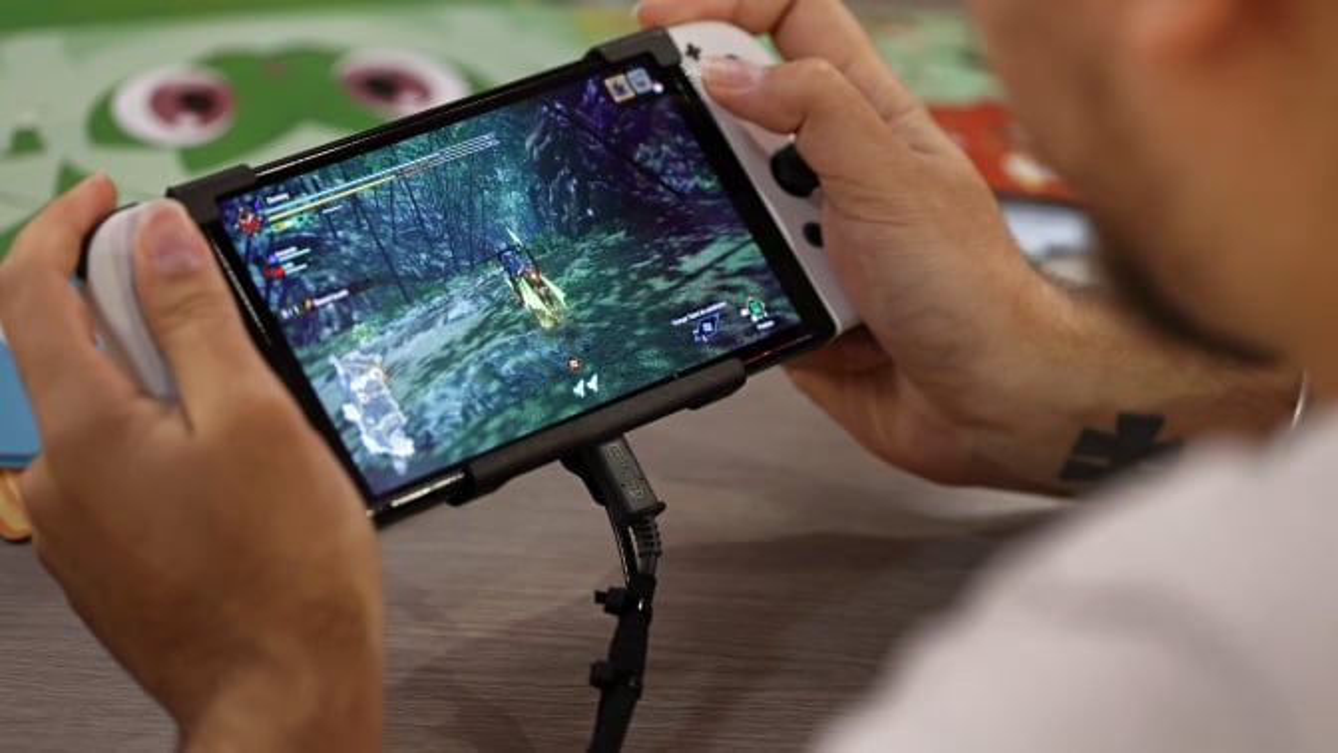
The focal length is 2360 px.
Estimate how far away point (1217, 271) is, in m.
0.539
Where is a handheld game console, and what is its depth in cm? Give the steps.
Pixel: (741, 136)
Edge pixels: (90, 303), (801, 160)
Size in the image = √((801 − 90)² + (303 − 160)²) = 725 px
Actual size ≈ 22.7 cm
Depth = focal length × actual size / size in the image = 2360 × 22.7 / 725 = 73.9 cm
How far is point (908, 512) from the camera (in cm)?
77.6
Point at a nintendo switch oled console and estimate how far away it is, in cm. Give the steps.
Pixel: (510, 269)
Edge pixels: (110, 341), (815, 210)
Size in the image = √((815 − 110)² + (341 − 210)²) = 717 px
Actual size ≈ 21.1 cm
Depth = focal length × actual size / size in the image = 2360 × 21.1 / 717 = 69.5 cm
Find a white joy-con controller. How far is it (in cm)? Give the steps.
Pixel: (769, 162)
Edge pixels: (701, 22), (853, 325)
Size in the image = √((853 − 701)² + (325 − 22)²) = 339 px
Actual size ≈ 10.6 cm
Depth = focal length × actual size / size in the image = 2360 × 10.6 / 339 = 73.8 cm
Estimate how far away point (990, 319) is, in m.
0.752
